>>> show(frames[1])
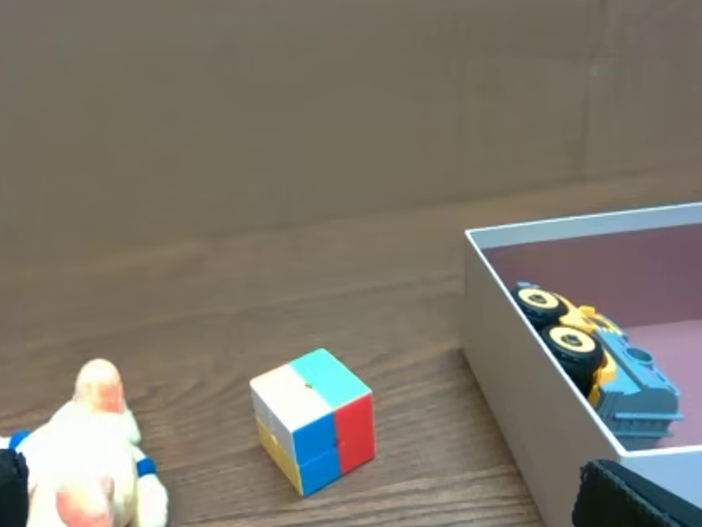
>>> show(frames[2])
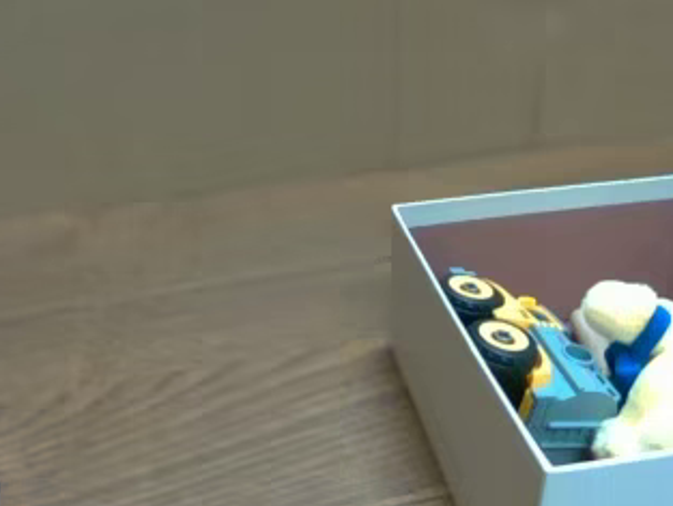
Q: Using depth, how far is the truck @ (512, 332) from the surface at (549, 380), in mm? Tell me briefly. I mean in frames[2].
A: Approximately 25 mm.
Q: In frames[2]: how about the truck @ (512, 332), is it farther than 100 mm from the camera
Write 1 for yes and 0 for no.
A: 1
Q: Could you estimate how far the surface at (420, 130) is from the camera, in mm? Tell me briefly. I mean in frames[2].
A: Roughly 641 mm from the viewpoint.
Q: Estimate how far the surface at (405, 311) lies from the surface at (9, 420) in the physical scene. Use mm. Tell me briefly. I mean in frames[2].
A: Around 212 mm, point to point.
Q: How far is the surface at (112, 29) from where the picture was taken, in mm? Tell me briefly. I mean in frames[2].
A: Depth: 530 mm.
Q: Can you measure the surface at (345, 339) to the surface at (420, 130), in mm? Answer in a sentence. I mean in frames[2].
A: That's roughly 288 mm.
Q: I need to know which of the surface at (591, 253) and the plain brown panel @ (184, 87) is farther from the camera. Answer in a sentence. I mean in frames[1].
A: It would be the plain brown panel @ (184, 87).
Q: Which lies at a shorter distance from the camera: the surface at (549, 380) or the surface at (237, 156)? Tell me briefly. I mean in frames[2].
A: Looks like the surface at (549, 380).
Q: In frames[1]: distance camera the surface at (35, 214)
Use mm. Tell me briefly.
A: Roughly 550 mm from the viewpoint.
